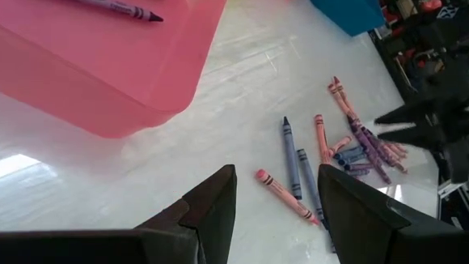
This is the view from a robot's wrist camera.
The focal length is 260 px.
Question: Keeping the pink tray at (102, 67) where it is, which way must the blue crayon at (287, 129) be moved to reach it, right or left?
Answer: Left

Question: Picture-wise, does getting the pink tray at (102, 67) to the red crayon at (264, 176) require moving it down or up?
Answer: Down

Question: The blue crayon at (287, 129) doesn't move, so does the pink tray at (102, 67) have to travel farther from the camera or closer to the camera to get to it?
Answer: Farther

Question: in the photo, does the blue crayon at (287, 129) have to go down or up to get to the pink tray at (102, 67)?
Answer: Up

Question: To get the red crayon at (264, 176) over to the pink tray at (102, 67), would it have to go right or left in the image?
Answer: Left

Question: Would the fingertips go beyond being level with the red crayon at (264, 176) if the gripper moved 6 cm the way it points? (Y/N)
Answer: N

